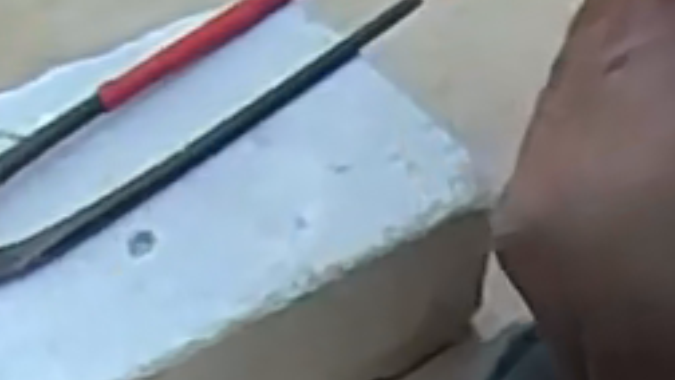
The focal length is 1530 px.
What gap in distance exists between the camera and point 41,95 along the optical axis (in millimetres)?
496

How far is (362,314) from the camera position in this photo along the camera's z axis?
1.556 feet

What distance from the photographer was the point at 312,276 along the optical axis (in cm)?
44.8

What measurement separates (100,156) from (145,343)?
2.66 inches

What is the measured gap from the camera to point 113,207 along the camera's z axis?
0.458 m

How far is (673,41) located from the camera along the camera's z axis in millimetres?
283

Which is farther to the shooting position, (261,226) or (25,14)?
(25,14)

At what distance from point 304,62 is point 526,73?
0.508ft

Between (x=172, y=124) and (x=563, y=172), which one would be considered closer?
(x=563, y=172)

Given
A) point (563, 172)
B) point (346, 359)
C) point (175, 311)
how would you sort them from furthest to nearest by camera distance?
point (346, 359)
point (175, 311)
point (563, 172)

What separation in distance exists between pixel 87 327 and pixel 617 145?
20.5cm

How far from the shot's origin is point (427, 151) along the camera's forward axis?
489 mm

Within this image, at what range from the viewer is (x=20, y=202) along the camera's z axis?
17.72 inches

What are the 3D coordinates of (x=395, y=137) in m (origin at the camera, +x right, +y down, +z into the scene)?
(0.019, -0.017, 0.493)

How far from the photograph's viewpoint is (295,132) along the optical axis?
49.2 cm

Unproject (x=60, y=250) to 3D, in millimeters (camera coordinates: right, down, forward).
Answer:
(-80, 17, 447)

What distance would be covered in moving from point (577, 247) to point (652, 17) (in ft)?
0.170

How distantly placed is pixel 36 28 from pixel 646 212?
1.401 feet

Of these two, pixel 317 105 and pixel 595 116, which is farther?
pixel 317 105

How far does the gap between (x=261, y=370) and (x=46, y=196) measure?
8.1 cm

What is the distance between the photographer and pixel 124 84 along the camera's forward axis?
0.488m

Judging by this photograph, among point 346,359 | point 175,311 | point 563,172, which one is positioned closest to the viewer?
point 563,172

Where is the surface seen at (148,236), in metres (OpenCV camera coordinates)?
(-0.056, 0.014, 0.457)
